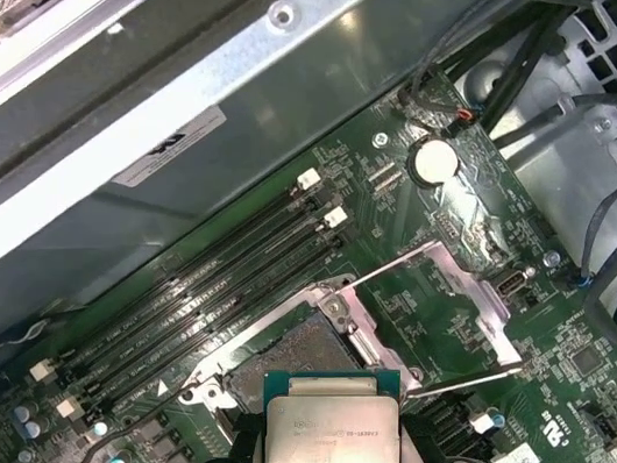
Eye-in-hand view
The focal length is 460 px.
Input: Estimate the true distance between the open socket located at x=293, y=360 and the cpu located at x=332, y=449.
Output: 81 mm
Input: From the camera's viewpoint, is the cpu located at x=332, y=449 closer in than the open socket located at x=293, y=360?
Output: Yes
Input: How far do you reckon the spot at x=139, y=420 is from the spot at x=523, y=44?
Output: 267 mm
